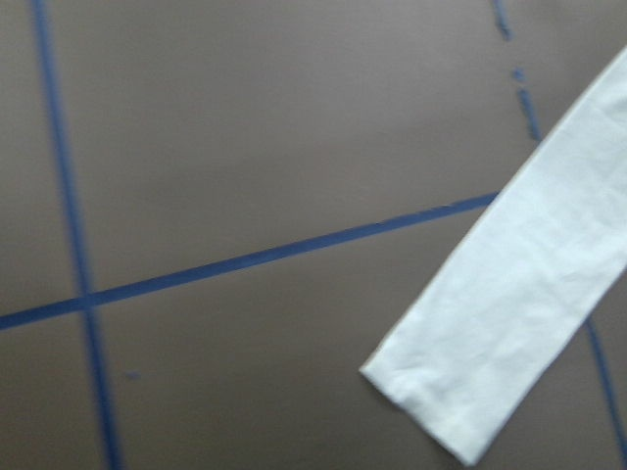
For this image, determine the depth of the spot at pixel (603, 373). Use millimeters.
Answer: 400 mm
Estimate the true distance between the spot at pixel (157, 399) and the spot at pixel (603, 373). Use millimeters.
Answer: 377 mm
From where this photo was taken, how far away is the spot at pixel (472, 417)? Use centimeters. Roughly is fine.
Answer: 37 cm
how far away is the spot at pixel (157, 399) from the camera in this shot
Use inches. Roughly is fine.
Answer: 13 in
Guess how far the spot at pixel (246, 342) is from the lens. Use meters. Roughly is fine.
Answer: 0.35 m
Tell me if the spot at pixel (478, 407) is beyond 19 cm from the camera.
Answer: yes
